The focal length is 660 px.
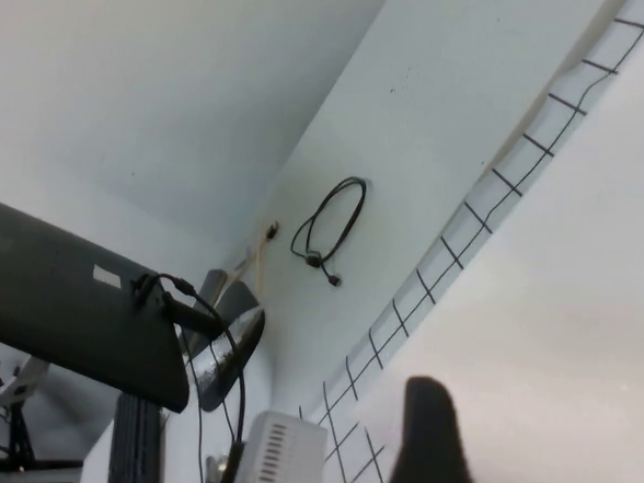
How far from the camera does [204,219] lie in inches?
56.81

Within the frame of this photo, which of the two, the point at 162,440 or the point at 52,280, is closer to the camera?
the point at 52,280

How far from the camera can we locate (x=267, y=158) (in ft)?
4.545

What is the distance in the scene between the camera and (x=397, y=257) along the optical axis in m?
0.677

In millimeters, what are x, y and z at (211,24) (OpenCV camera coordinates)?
(-203, -400, 1232)

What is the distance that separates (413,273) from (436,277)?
0.134 ft

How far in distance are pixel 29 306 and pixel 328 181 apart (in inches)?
16.71

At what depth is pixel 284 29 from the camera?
4.110 ft

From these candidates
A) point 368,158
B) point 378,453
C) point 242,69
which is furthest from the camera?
point 242,69

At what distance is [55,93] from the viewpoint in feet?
4.139

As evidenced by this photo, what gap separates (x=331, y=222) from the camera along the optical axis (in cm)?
86.1

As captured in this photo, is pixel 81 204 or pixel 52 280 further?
pixel 81 204

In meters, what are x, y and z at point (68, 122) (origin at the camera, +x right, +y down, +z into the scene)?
(-0.490, -0.231, 1.293)

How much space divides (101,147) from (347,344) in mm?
850

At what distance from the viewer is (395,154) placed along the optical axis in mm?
790

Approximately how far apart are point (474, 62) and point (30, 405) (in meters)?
2.300

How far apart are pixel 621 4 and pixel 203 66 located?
87.3 cm

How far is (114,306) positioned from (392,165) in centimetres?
38.3

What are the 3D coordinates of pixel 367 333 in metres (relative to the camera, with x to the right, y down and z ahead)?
(0.045, 0.091, 0.657)

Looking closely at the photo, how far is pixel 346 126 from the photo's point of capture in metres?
0.980

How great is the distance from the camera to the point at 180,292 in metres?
0.998

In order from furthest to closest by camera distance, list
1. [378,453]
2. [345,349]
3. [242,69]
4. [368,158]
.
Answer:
[242,69] → [368,158] → [345,349] → [378,453]

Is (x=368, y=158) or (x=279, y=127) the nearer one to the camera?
(x=368, y=158)
